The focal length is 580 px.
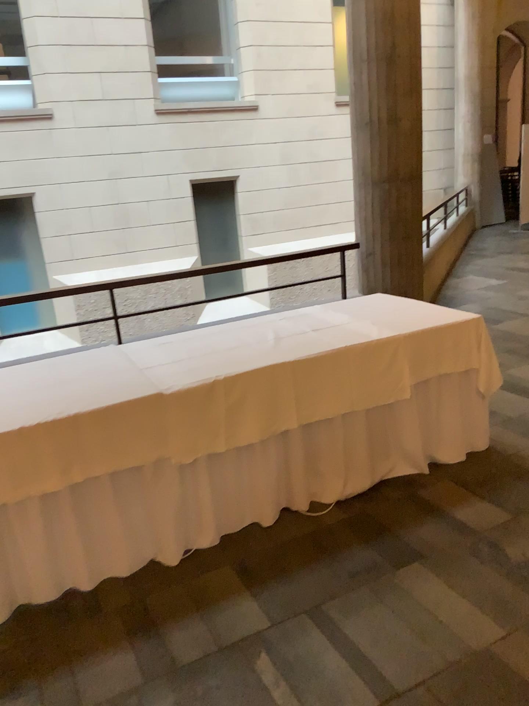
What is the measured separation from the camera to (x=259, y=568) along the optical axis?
2350mm

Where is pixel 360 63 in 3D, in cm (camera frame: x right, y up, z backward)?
(71, 205, -426)

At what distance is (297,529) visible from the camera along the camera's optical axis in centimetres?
258

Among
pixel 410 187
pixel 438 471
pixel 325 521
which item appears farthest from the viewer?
pixel 410 187

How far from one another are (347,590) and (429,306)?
5.57 ft

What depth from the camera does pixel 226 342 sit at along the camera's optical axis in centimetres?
289

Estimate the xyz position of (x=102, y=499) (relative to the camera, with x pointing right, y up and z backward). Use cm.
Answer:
(-63, -60, -229)

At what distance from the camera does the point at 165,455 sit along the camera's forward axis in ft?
7.70

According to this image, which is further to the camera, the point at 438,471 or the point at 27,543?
the point at 438,471

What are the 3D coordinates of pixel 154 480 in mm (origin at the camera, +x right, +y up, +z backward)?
(-445, -550, -2385)

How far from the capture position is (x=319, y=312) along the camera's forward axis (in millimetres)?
3402

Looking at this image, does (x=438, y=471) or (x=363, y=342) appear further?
(x=438, y=471)

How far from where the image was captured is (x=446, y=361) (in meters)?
2.93

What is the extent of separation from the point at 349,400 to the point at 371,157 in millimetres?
2464

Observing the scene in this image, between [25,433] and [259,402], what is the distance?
935 mm

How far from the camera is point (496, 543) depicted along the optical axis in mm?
2363

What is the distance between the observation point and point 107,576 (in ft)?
7.77

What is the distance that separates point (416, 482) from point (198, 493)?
1111 millimetres

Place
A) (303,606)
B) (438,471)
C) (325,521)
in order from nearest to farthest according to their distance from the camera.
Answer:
(303,606) → (325,521) → (438,471)

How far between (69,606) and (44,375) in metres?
0.97

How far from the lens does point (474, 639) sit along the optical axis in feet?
6.28

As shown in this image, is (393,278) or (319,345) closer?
(319,345)

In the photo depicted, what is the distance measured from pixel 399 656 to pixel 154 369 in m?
1.45
